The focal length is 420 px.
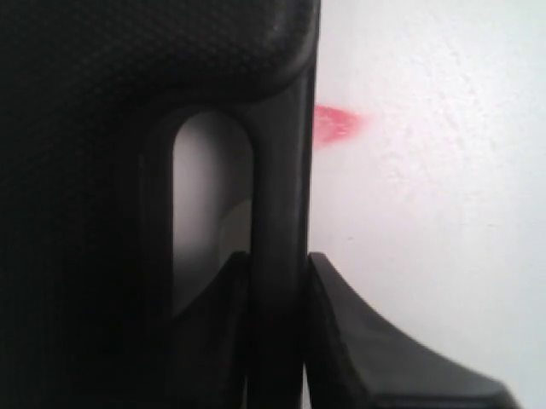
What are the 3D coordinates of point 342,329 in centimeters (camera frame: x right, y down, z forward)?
(1.3, 2.5, 7.6)

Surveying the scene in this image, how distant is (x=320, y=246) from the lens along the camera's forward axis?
0.457 ft

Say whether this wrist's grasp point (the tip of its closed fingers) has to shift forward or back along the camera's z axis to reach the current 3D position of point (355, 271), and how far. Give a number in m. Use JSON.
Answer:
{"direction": "forward", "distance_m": 0.020}

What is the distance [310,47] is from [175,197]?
73 mm

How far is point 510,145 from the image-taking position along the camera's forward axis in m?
0.13

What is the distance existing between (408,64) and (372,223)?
5.1 cm

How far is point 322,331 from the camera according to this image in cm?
7.8

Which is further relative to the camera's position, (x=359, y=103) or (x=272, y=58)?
(x=359, y=103)

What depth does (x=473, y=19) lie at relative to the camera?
5.06 inches

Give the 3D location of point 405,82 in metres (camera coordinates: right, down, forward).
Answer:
(0.042, -0.033, 0.131)

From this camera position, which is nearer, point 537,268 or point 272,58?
point 272,58

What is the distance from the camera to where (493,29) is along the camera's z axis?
0.13 m

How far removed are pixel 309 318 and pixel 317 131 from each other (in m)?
0.07

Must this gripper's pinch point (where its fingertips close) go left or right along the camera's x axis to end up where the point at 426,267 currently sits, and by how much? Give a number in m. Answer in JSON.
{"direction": "right", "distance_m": 0.049}

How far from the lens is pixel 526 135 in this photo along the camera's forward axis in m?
0.13

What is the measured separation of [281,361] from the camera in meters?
0.09

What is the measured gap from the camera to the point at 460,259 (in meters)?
0.14

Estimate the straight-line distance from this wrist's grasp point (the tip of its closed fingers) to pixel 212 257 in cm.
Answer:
3.1

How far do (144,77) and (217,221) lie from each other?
66mm

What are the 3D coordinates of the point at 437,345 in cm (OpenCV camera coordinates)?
(5.6, 5.4, 14.4)

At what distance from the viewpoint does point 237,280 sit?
0.318 ft

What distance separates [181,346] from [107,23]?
59 mm

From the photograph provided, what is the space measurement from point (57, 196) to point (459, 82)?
11.6 cm

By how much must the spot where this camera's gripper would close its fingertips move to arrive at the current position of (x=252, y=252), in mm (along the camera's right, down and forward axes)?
(-6, -19, -26)
